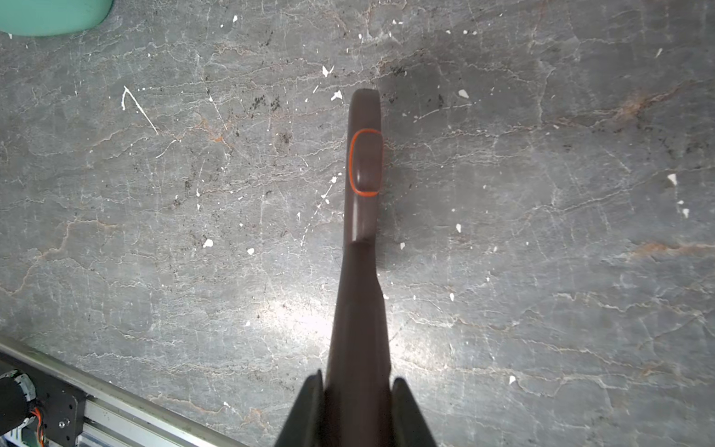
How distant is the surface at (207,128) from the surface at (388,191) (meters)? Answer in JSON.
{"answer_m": 0.201}

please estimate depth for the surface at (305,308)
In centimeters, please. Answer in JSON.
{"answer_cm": 30.6}

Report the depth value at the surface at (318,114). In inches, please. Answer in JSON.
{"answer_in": 11.4}

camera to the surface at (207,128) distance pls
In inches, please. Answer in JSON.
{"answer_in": 12.6}

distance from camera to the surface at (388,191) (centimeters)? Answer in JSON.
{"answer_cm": 27.7}

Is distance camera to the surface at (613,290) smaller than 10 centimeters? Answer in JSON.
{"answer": false}

